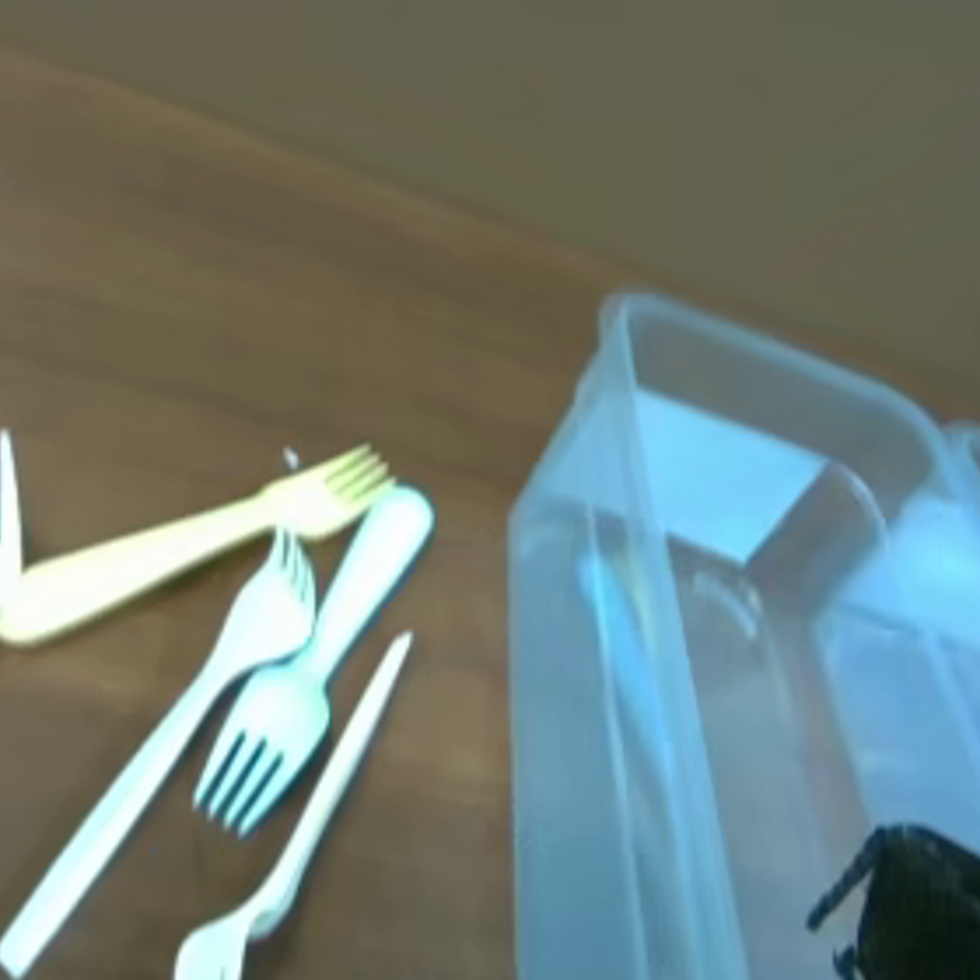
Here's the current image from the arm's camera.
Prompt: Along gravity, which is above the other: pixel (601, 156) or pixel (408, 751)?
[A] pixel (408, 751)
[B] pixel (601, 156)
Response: B

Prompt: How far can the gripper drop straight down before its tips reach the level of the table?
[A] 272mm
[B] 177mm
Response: B

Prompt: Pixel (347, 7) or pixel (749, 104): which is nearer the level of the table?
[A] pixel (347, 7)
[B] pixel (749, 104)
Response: A

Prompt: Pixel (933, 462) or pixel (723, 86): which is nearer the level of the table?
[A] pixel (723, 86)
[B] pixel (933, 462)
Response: B

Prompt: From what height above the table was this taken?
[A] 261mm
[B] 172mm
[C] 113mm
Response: A

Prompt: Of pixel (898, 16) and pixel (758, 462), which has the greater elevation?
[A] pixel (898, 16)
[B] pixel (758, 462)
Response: A

